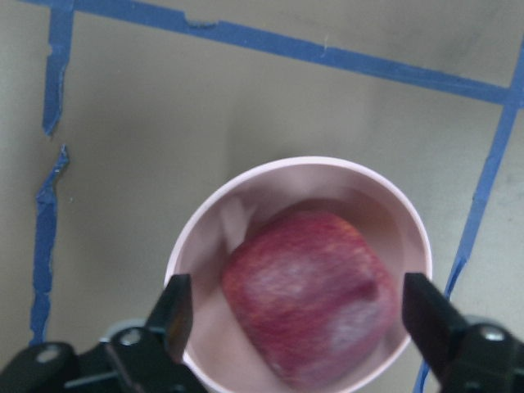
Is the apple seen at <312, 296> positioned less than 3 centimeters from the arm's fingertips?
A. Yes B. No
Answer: A
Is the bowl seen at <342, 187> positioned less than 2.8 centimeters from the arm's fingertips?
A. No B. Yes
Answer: A
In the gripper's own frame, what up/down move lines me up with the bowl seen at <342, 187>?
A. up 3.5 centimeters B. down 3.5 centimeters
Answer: A
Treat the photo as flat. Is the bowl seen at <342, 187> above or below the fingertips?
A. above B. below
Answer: A
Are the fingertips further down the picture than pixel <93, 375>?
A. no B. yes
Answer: A
